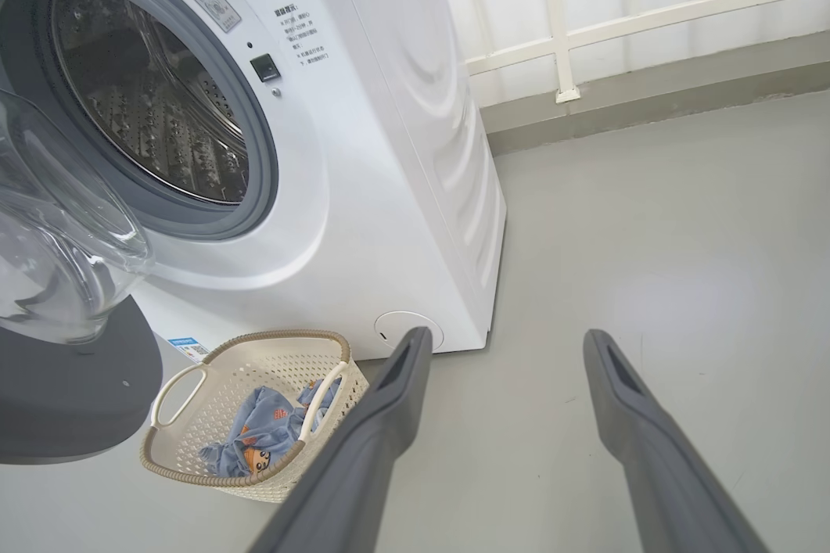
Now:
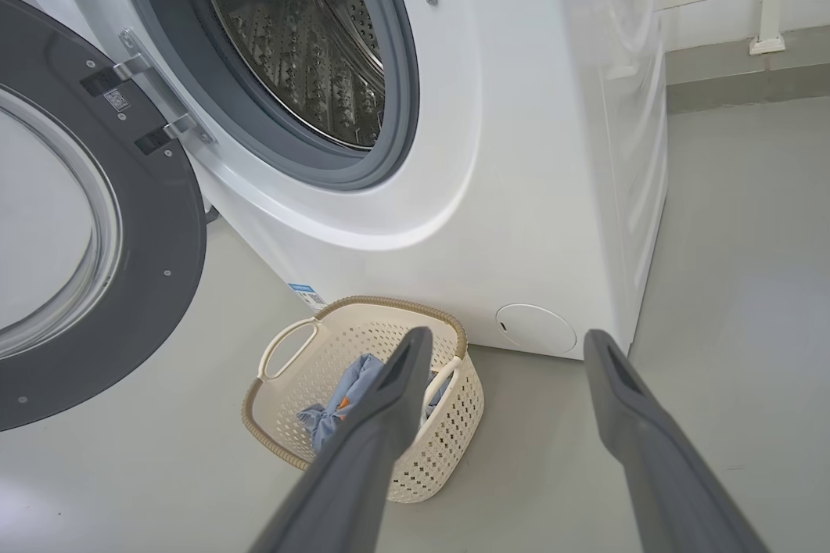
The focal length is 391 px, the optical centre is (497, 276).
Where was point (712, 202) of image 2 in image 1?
[539, 217]
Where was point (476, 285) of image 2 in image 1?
[351, 304]
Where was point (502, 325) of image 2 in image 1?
[382, 335]
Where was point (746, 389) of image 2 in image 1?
[568, 345]
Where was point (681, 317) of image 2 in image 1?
[522, 304]
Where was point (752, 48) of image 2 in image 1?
[557, 98]
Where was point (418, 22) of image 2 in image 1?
[270, 106]
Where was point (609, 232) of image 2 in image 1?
[441, 242]
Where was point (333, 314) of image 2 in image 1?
[221, 356]
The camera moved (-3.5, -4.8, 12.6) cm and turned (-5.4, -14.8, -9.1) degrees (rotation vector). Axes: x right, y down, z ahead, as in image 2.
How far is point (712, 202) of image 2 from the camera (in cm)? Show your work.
Same point in image 1: (539, 217)
Lens distortion: small
With the camera's turn undone = (539, 217) rotated by (5.4, 14.8, 9.1) degrees = (661, 190)
Shift in x = 661 − 712 = -51 px
Pixels from centre = 661 − 497 = 164 px
Depth = (focal length × move right − pixels from centre × move ahead) / shift = (391 × (-3.5) − 164 × 12.6) / (-51) = (-1368.5 − 2066.4) / (-51) = -3434.9 / (-51) = 67.4 cm
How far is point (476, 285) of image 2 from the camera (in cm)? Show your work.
Same point in image 1: (351, 304)
Lens distortion: small
With the camera's turn undone = (351, 304) rotated by (5.4, 14.8, 9.1) degrees = (458, 252)
Shift in y = 252 − 285 = -33 px
Pixels from centre = 252 − 276 = -24 px
Depth = (focal length × move down − pixels from centre × move ahead) / shift = (391 × (-4.8) − (-24) × 12.6) / (-33) = (-1876.8 − (-302.4)) / (-33) = -1574.4 / (-33) = 47.7 cm
